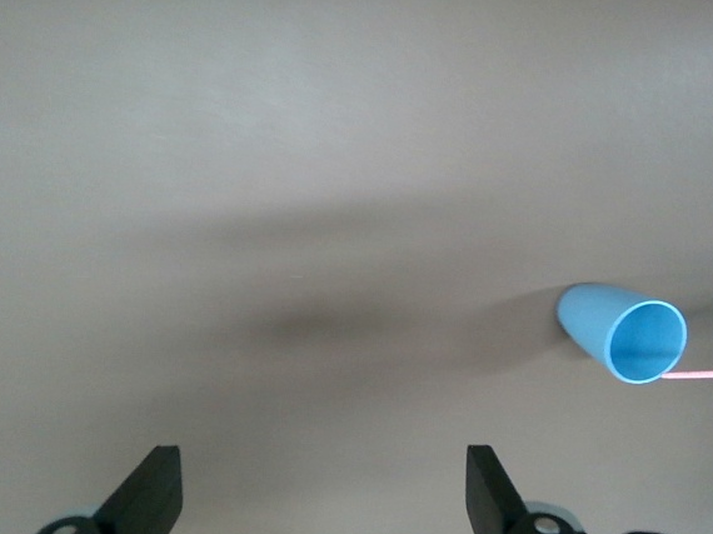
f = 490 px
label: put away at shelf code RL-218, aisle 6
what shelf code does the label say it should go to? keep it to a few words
shelf code RL-218
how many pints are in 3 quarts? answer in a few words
6 pints
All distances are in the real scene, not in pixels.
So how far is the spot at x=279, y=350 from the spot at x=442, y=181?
234 millimetres
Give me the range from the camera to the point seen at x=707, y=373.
571 millimetres
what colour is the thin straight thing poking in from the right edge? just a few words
light pink
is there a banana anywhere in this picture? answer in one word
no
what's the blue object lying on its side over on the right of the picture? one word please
cup
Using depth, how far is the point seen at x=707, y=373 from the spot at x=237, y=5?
644 millimetres
